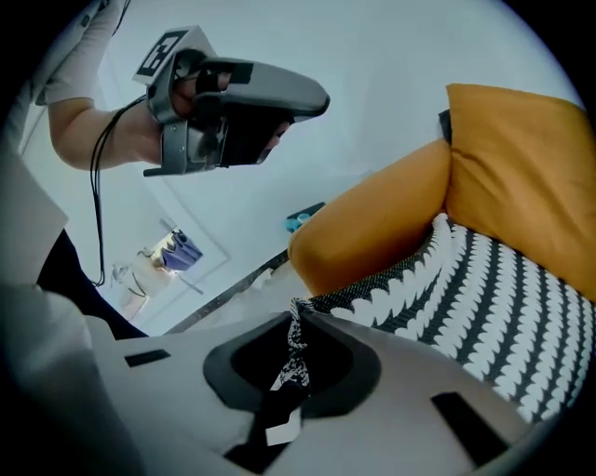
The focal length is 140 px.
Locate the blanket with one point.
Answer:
(485, 297)

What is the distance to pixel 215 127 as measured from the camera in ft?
0.351

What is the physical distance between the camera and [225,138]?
12.1 centimetres

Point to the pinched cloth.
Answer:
(295, 357)
